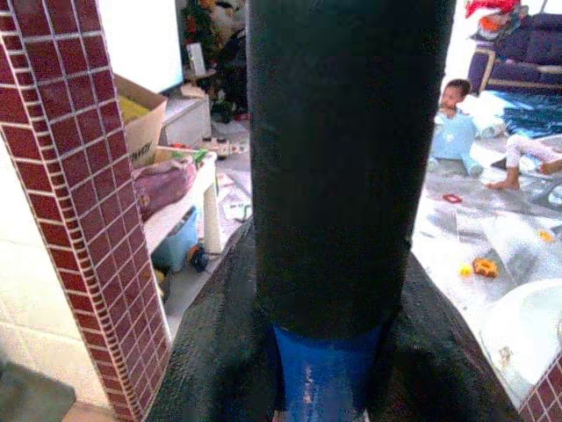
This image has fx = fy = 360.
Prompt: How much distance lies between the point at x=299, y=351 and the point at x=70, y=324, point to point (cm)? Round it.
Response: Approx. 76cm

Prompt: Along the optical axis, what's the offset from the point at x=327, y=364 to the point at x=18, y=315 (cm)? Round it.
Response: Approx. 66cm

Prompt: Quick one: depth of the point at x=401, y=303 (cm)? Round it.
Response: Approx. 6cm

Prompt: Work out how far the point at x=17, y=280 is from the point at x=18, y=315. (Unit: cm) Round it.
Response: Approx. 11cm

